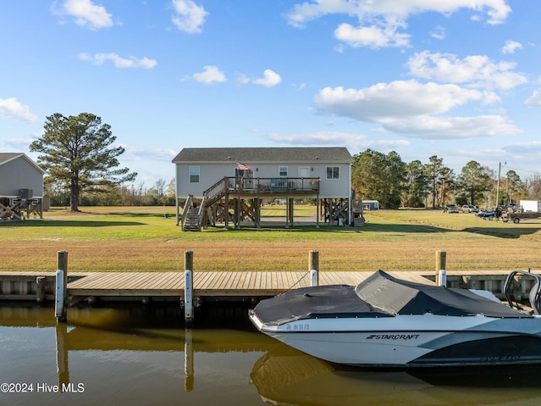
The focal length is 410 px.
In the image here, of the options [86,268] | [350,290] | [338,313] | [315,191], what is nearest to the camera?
[338,313]

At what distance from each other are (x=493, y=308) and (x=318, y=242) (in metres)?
13.0

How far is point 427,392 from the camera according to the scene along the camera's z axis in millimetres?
6901

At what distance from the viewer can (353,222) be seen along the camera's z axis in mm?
33788

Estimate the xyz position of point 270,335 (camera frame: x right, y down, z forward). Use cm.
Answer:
(0, 237, 734)

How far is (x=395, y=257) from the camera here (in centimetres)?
1540

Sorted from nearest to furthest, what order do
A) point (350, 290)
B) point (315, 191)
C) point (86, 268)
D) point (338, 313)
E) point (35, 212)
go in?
point (338, 313) → point (350, 290) → point (86, 268) → point (315, 191) → point (35, 212)

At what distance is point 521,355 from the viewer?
7.55 metres

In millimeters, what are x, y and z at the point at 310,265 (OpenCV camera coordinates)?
(984, 1549, 10118)

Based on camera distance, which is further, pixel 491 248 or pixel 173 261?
pixel 491 248

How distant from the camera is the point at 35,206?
135ft

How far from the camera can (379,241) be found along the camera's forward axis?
71.0ft

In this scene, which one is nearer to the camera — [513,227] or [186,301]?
[186,301]

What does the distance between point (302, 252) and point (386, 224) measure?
21774 millimetres

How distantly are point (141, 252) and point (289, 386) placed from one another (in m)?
11.1

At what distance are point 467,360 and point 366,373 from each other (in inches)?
73.3

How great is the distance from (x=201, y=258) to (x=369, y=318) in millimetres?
8897

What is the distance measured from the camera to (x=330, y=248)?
18.0 metres

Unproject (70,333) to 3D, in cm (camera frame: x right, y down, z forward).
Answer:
(-445, 290, 911)

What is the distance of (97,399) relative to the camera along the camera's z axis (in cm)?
636

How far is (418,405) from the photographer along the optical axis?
254 inches

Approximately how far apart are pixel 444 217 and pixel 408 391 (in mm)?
45122

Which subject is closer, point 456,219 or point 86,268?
point 86,268
